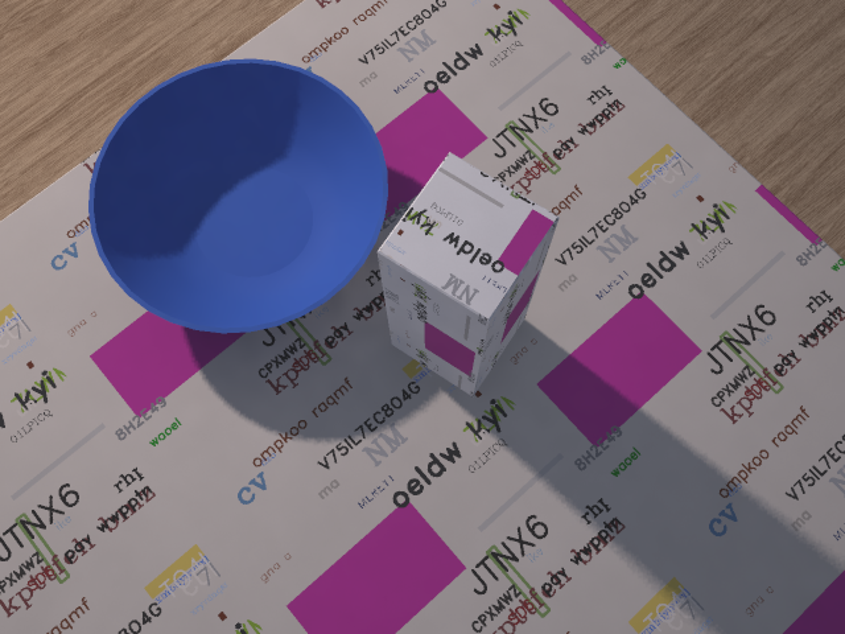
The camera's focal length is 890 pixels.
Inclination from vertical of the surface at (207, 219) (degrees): 90
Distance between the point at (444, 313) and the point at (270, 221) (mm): 192
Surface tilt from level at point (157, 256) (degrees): 44
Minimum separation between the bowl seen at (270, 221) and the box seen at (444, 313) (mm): 30
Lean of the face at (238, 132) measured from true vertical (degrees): 48
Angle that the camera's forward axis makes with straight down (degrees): 17
